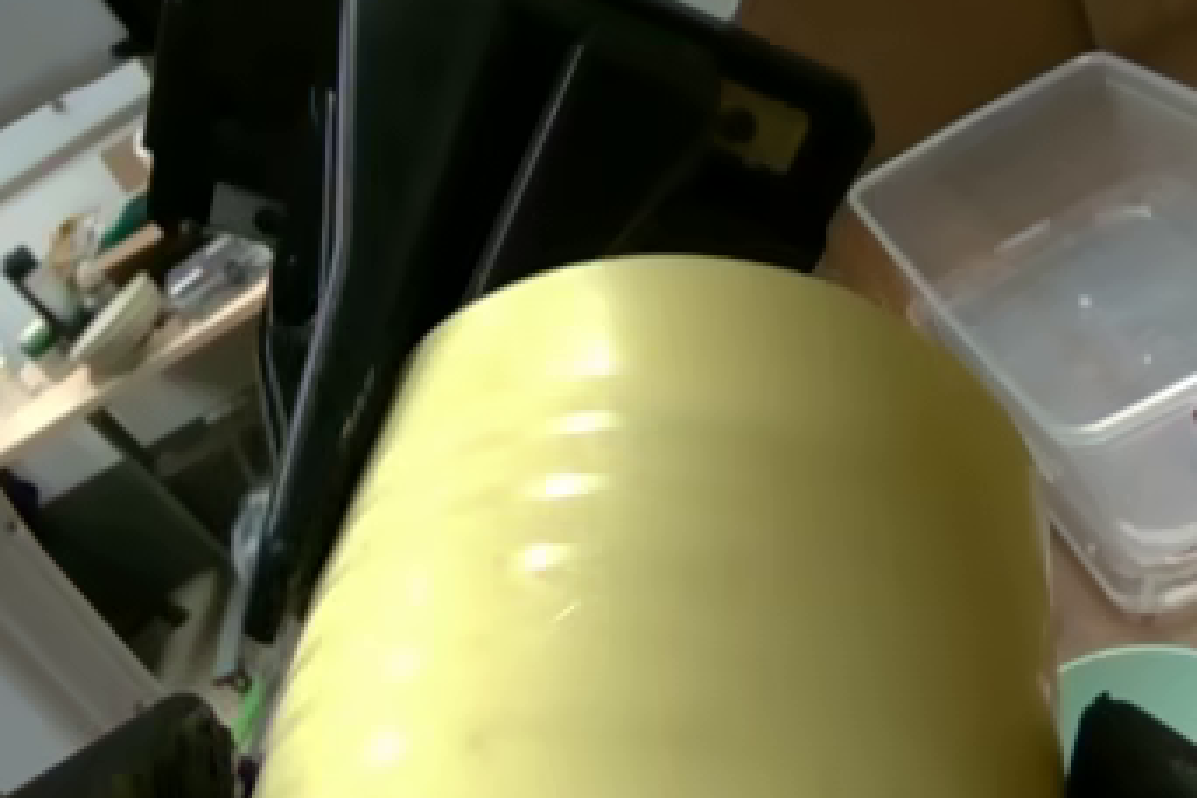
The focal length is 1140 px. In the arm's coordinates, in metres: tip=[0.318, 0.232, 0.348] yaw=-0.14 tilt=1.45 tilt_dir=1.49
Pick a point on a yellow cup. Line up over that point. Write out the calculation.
Yellow cup: pixel (663, 740)
Going straight down, the gripper lands at: (644, 753)
Offset right in the image ≈ 0.009 m
Offset up in the image ≈ -0.012 m
Image right, in the arm's axes = (cos(yaw), sin(yaw)) = (cos(-0.14), sin(-0.14)) = (0.990, -0.140)
Image up, in the arm's axes = (-sin(yaw), cos(yaw)) = (0.140, 0.990)
Move = offset right × image right + offset up × image up = 0.009 × (0.990, -0.140) + (-0.012) × (0.140, 0.990) = (0.007, -0.013) m
Goal = tip + move = (0.318, 0.232) + (0.007, -0.013) = (0.325, 0.219) m
Length of the move = √(0.007² + (-0.013)²) = 0.015 m
Lined up already (within 0.02 m)? 0.015 < 0.02, so yes
